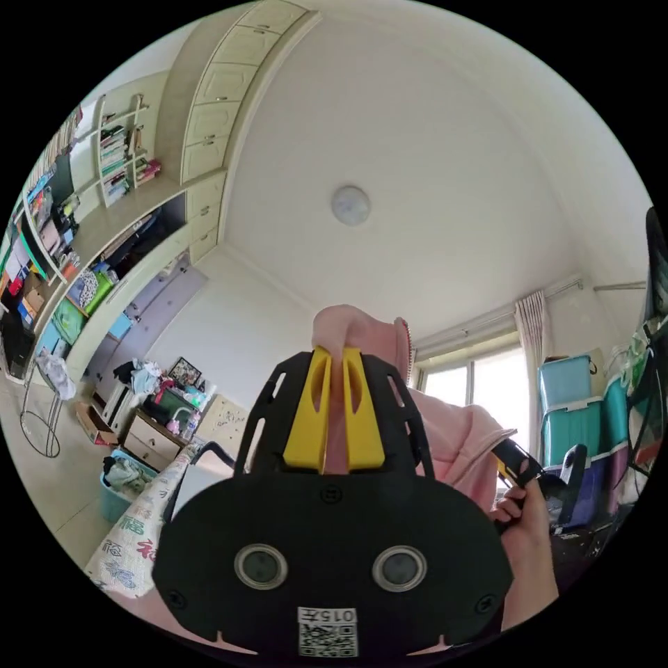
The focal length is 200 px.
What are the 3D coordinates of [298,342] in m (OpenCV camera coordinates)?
(-0.599, 0.032, 3.039)

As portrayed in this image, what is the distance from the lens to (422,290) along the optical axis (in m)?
2.325

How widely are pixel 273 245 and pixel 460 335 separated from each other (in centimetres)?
295.1

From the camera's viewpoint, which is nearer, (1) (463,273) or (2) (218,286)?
(1) (463,273)

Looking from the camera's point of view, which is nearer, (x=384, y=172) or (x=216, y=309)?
(x=384, y=172)

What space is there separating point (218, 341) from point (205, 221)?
1635 millimetres

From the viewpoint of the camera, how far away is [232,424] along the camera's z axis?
208.5cm

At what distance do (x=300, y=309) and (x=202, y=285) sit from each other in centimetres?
161.1

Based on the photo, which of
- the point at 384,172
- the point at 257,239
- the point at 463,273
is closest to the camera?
the point at 384,172

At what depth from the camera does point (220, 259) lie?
2.662 m

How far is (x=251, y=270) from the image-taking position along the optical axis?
2934 millimetres

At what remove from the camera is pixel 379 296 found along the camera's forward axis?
104.86 inches

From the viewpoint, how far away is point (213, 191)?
5.323 feet

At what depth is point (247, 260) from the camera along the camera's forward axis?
9.447 feet

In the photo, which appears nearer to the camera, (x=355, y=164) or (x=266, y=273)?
(x=355, y=164)

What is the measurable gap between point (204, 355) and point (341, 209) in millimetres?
2414

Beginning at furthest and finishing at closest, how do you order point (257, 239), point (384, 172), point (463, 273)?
point (257, 239)
point (463, 273)
point (384, 172)

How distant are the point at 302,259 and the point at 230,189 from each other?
139.9cm

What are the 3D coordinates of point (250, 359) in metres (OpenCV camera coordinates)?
(-1.187, 0.268, 2.535)

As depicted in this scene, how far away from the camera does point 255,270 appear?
2.970m

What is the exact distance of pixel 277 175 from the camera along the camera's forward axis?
5.431 ft

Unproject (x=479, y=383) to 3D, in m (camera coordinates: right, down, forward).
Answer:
(1.782, 0.543, 2.000)

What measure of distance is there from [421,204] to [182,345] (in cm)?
318.5
